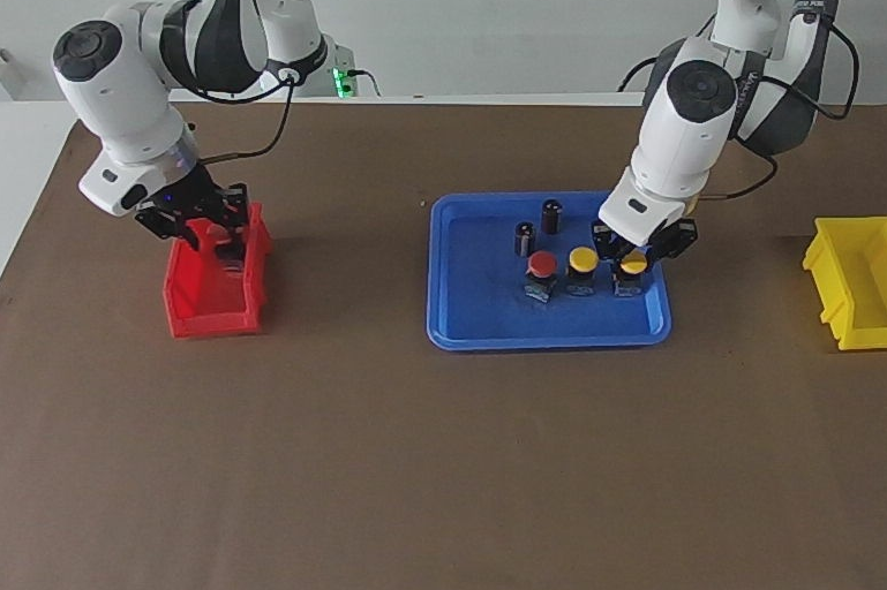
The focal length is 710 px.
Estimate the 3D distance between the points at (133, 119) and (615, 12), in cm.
138.4
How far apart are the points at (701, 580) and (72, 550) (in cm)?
71.8
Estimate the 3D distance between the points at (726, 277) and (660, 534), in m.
0.387
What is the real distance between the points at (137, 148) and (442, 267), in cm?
41.7
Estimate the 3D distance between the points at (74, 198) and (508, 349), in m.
0.726
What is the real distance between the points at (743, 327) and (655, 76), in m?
0.411
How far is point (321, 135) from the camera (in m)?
1.192
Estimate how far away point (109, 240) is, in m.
1.056
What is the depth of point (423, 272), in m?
1.033
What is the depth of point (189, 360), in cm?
94.7
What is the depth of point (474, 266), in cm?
104.2
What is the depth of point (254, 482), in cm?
85.7
